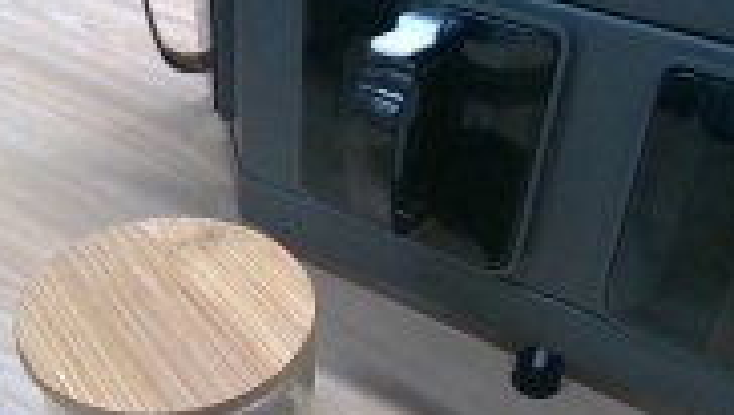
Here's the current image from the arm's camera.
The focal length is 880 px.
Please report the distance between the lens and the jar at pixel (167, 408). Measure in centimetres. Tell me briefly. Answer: About 16.9cm from the camera.
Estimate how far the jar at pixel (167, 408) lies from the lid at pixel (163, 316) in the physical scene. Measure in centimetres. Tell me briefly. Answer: 2.7cm
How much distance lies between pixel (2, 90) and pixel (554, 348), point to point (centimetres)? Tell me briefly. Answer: It comes to 31.5cm.
